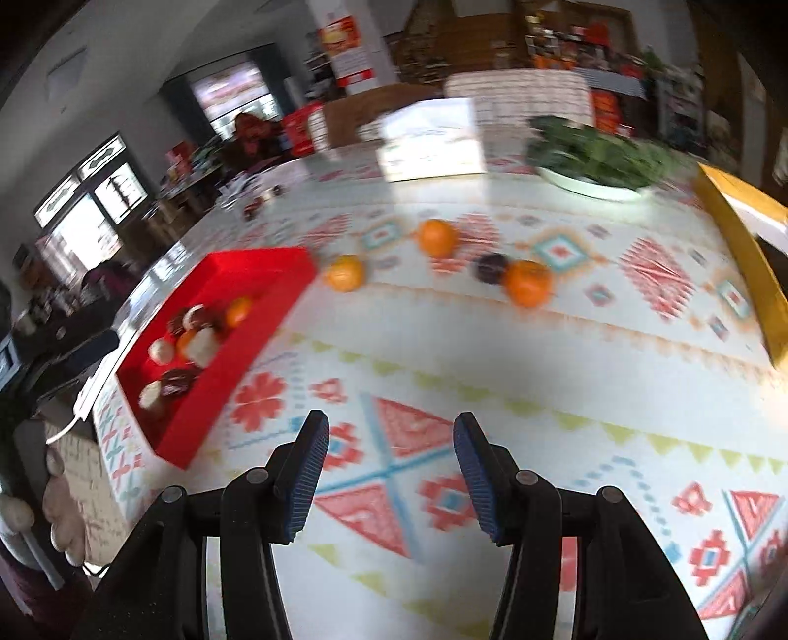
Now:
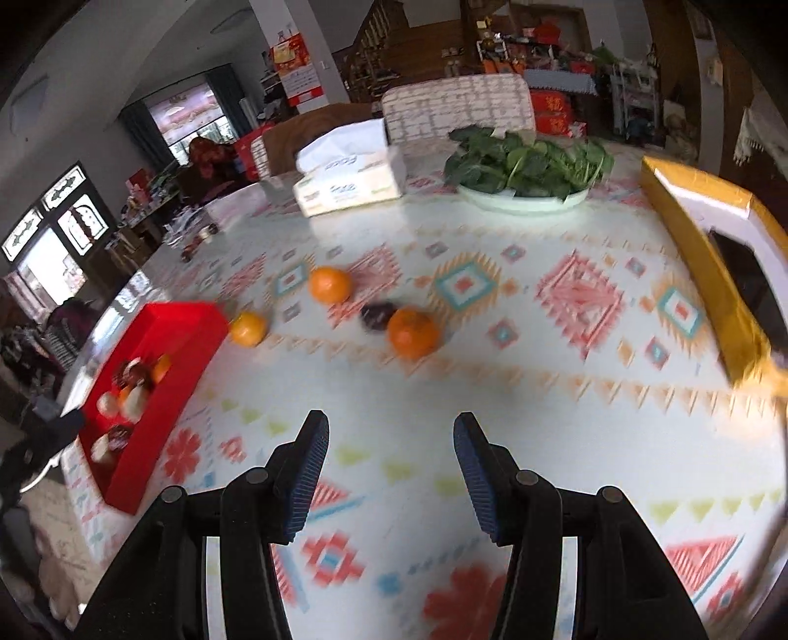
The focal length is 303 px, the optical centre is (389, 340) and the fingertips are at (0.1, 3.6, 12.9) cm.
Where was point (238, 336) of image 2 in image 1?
[333, 280]
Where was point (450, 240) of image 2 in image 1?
[539, 214]
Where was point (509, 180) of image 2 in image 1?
[588, 169]
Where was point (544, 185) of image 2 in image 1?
[621, 177]
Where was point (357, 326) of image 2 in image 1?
[467, 278]
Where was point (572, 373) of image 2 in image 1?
[658, 334]
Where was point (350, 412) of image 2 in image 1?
[468, 354]
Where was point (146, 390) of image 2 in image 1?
[216, 333]
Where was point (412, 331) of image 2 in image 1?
[533, 283]
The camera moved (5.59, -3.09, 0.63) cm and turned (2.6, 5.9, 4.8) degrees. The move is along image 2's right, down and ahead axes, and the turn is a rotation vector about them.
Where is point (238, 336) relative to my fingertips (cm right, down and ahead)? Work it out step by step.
Match in image 1: (333, 280)
Lens distortion: too large to triangulate
Estimated depth ≈ 23.7 cm
Right of the camera ≈ -13.0 cm
Down from the camera ≈ -0.4 cm
Offset = (right, down, depth) − fingertips = (-13.0, -0.4, 23.7) − (0.1, 3.6, 12.9) = (-13.1, -4.0, 10.8) cm
Would closing now pinch that exact spot? no
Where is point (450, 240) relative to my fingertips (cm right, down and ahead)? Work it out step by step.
Match in image 1: (539, 214)
Lens distortion: too large to triangulate
Estimated depth ≈ 26.8 cm
Right of the camera ≈ 5.7 cm
Down from the camera ≈ -9.3 cm
Offset = (right, down, depth) − fingertips = (5.7, -9.3, 26.8) − (0.1, 3.6, 12.9) = (5.6, -12.9, 13.9) cm
Would closing now pinch that exact spot? no
